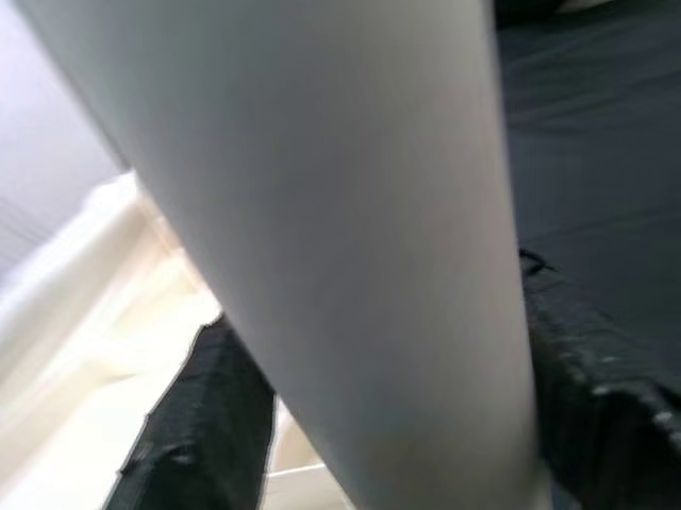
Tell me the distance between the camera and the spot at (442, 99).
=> 48 mm.
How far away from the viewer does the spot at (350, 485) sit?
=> 71 mm.
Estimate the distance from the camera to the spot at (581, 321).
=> 64 mm.
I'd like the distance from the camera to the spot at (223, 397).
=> 66 mm.
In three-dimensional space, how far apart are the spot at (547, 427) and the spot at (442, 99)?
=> 52 mm.
